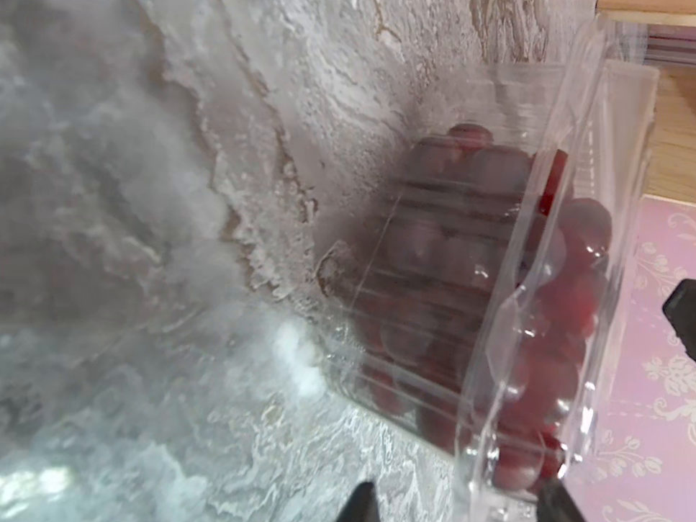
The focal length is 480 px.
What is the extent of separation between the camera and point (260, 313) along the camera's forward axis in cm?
12.7

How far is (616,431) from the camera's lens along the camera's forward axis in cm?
70.0

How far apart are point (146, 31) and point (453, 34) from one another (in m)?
0.12

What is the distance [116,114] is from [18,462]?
0.05 m

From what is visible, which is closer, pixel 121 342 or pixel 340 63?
pixel 121 342

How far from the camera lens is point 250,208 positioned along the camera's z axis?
0.12 m

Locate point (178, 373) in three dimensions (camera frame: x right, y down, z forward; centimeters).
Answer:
(-3.3, 2.1, 11.3)

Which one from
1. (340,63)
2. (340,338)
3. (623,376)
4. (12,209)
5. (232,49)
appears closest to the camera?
(12,209)

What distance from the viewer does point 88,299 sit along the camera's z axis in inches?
3.70

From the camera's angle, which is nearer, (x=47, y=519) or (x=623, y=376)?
(x=47, y=519)

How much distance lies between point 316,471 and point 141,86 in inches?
4.70

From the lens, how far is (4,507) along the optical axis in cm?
9.3

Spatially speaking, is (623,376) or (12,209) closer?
(12,209)

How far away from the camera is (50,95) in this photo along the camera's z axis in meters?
0.08

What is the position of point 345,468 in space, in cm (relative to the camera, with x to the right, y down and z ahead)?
(0.1, 6.8, 18.0)

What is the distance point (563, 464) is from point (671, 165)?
67.6 centimetres

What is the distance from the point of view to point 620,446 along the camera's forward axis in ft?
2.28

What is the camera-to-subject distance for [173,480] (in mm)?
119

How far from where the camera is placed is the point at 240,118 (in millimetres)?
108

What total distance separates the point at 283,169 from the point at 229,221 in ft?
0.06

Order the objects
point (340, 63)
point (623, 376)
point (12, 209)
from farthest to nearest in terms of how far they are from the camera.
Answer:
point (623, 376) → point (340, 63) → point (12, 209)

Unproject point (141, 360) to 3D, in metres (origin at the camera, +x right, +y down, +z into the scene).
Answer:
(-0.037, 0.017, 0.105)

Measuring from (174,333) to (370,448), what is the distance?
0.11 m
